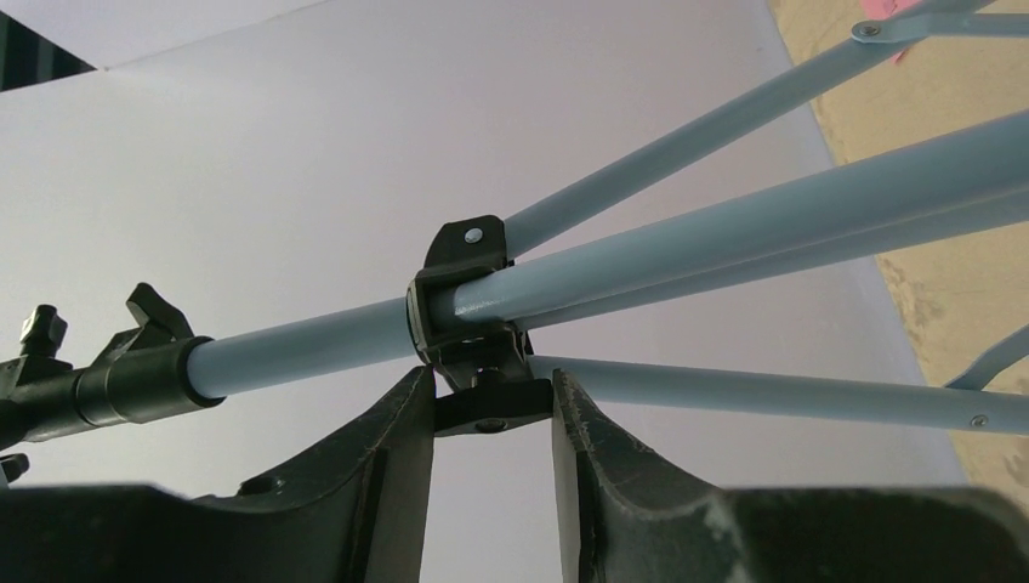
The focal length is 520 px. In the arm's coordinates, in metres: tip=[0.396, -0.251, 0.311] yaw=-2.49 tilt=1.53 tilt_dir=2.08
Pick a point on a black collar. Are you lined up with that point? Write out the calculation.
Black collar: pixel (421, 318)
Where the gripper would land if lowered vertically: (494, 381)
Gap right in the image ≈ -0.018 m
Gap up in the image ≈ -0.012 m, after correcting for the viewing angle (in raw pixels, the point is above the landing spot)
Image right, in the arm's axes = (cos(yaw), sin(yaw)) = (cos(-2.49), sin(-2.49)) = (-0.795, -0.606)
Image up, in the arm's axes = (-sin(yaw), cos(yaw)) = (0.606, -0.795)
Move = gap right * image right + gap up * image up = -0.018 * (-0.795, -0.606) + (-0.012) * (0.606, -0.795) = (0.007, 0.020) m
Target = tip + move = (0.396, -0.251) + (0.007, 0.020) = (0.403, -0.231) m
Length of the move = sqrt(0.007^2 + 0.020^2) = 0.021 m
Lined up (within 0.02 m)? 0.021 >= 0.02, so no
